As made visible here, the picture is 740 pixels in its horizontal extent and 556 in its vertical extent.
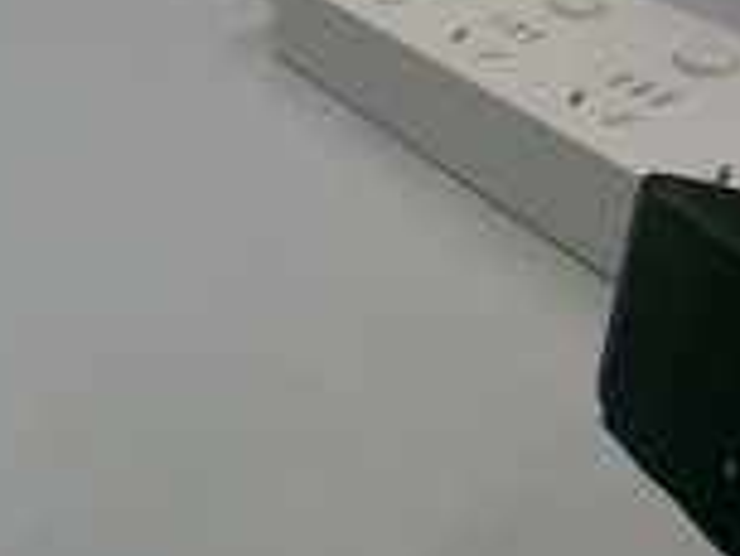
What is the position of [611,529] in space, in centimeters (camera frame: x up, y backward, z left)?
(-4.7, -21.4, -4.4)

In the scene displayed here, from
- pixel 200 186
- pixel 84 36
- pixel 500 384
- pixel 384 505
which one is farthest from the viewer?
pixel 84 36

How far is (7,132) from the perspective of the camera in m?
0.319

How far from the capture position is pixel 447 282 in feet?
0.880

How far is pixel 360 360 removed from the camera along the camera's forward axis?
0.246 m

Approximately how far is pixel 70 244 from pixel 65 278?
14 mm

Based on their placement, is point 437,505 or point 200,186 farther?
point 200,186

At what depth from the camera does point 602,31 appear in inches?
11.82

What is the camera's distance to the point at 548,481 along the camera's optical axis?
222 mm

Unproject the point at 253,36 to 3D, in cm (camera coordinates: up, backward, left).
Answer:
(8.5, -36.8, 4.1)

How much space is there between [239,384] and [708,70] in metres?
0.140

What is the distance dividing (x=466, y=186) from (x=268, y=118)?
6.6 cm

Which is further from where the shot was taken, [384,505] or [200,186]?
[200,186]

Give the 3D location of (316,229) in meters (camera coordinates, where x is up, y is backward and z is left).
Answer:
(0.013, -0.283, 0.015)

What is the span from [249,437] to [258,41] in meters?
0.181

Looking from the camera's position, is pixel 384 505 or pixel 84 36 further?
pixel 84 36

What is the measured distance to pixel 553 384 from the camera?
9.55 inches

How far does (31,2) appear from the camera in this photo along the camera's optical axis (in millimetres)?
390

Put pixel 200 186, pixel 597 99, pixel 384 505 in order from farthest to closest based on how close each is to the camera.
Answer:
pixel 200 186 > pixel 597 99 > pixel 384 505

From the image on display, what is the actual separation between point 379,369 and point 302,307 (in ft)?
0.090

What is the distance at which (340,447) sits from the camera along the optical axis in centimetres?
22.5

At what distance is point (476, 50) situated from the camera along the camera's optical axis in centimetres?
29.3
